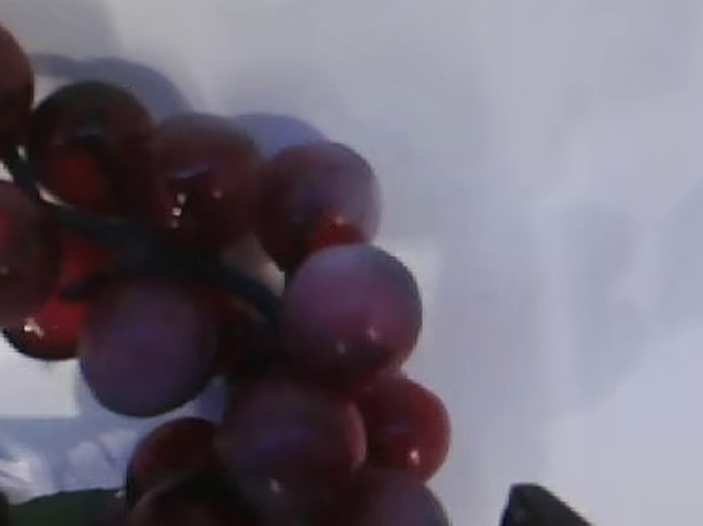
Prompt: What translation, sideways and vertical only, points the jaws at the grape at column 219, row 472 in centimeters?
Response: Move the gripper 0.4 centimetres to the left and 0.8 centimetres up.

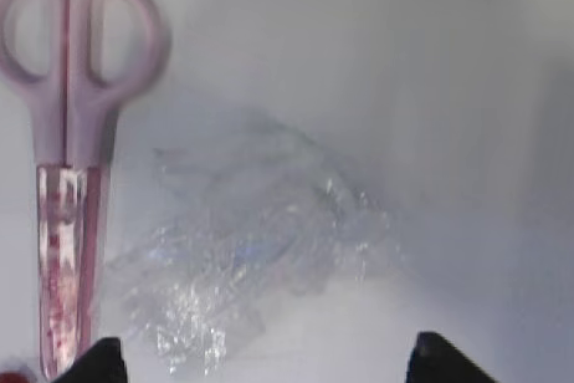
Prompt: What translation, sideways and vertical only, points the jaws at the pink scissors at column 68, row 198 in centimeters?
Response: Move the gripper 5.7 centimetres to the left and 0.3 centimetres up.

